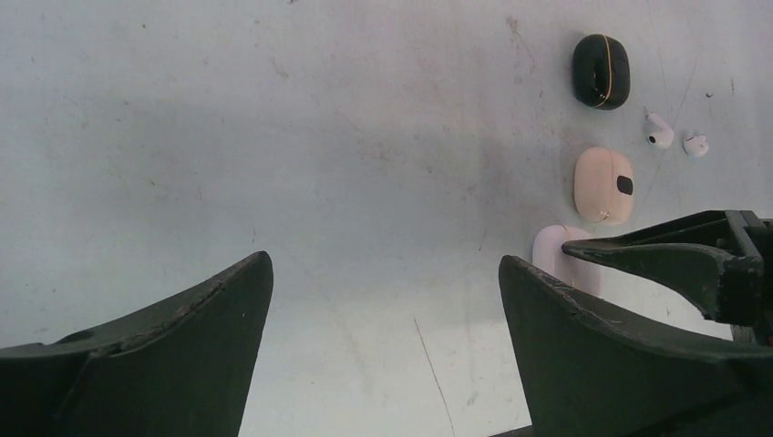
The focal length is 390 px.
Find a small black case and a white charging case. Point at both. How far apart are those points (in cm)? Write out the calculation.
Small black case: at (600, 59), depth ≈ 27.4 cm
White charging case: at (602, 168), depth ≈ 26.4 cm
Difference across the image ≈ 7.8 cm
Depth difference = 27.4 - 26.4 = 1.0 cm
Straight-line distance = √(difference across the image² + depth difference²) = √(7.8² + 1.0²) = 7.9 cm
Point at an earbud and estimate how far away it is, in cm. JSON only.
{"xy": [661, 137], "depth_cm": 31.2}
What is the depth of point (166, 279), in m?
0.170
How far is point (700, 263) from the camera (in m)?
0.143
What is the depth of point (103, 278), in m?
0.160
